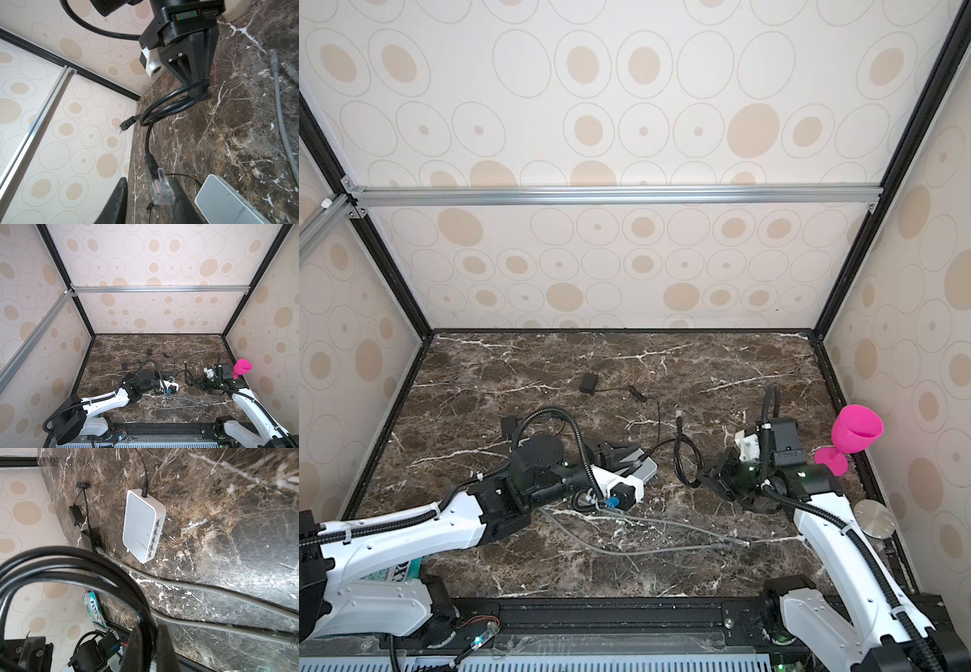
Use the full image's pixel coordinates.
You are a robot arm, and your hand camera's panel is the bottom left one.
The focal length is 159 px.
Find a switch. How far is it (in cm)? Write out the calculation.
Position in the image: (139, 527)
Edges: (140, 562), (147, 496)
Apparent size = sqrt((147 - 140)^2 + (562 - 496)^2) = 66 px
True size ≈ 10.8 cm
Distance from the camera = focal length * true size / apparent size = 159 * 10.8 / 66 = 26.0 cm
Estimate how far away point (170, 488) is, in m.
0.216
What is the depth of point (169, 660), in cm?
6.7
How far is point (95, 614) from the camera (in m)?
0.614
